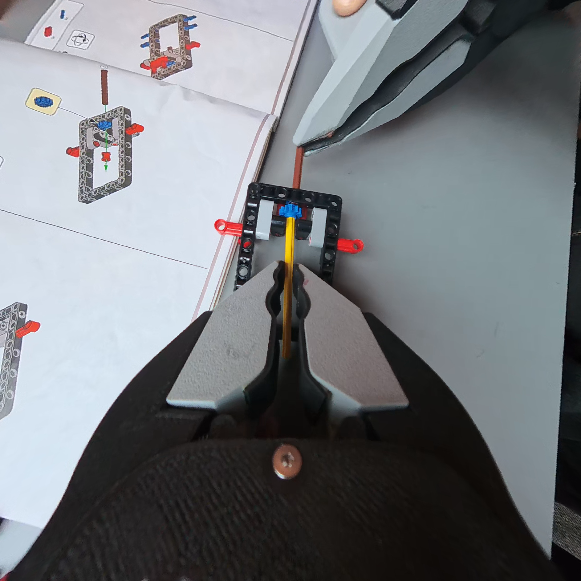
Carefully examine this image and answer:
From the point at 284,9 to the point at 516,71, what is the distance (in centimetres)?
22.7

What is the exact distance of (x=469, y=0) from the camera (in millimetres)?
124

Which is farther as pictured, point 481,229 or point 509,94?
point 509,94

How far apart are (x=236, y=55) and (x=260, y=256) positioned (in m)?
0.173

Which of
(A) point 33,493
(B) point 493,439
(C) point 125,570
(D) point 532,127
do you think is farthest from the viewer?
(D) point 532,127

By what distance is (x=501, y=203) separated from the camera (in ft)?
0.639

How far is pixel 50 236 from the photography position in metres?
0.146

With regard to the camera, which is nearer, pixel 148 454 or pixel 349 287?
pixel 148 454

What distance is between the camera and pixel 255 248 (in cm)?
16.2

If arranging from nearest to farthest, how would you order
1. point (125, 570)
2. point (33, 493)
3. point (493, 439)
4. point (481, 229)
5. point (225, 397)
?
point (125, 570), point (225, 397), point (33, 493), point (493, 439), point (481, 229)

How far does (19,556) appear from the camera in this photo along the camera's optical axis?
0.363 ft

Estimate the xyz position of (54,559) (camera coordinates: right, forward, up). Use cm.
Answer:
(-3.9, 4.1, -4.4)

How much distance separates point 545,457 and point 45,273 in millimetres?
311

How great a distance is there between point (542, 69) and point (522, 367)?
11.66 inches

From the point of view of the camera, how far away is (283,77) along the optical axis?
0.197 metres

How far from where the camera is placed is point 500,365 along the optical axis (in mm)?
160

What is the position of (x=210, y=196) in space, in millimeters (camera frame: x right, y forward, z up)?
(-52, 162, 62)

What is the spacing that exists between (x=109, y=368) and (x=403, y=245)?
19.6cm

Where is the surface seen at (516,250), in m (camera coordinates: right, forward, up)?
(0.167, 0.185, 0.030)

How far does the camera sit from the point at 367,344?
8.2cm

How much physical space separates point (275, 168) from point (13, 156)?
162 millimetres

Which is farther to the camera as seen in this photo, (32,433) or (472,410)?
(472,410)

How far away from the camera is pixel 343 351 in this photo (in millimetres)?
79
